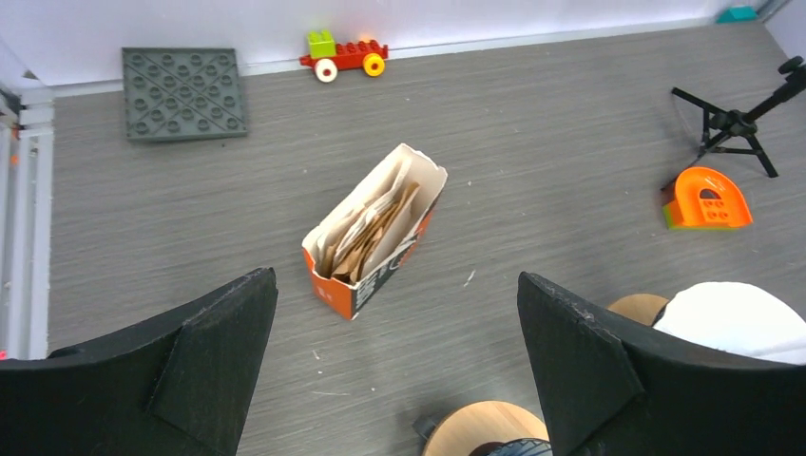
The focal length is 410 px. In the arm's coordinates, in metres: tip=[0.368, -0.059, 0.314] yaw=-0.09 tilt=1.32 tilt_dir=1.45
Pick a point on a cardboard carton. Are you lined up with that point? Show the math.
Cardboard carton: at (359, 244)
Where the gripper would land if it went straight down: (365, 372)
Error right in the picture ≈ -0.012 m
Error up in the picture ≈ 0.089 m
Picture right, in the arm's axes = (cos(yaw), sin(yaw)) = (cos(-0.09), sin(-0.09)) = (0.996, -0.090)
Picture up, in the arm's axes = (-sin(yaw), cos(yaw)) = (0.090, 0.996)
Move = error right * picture right + error up * picture up = -0.012 * (0.996, -0.090) + 0.089 * (0.090, 0.996) = (-0.004, 0.090) m
Goal = tip + move = (0.368, -0.059) + (-0.004, 0.090) = (0.364, 0.031) m
Length of the move = sqrt((-0.004)^2 + 0.090^2) = 0.090 m
Lined up (within 0.02 m)? 0.090 >= 0.02, so no
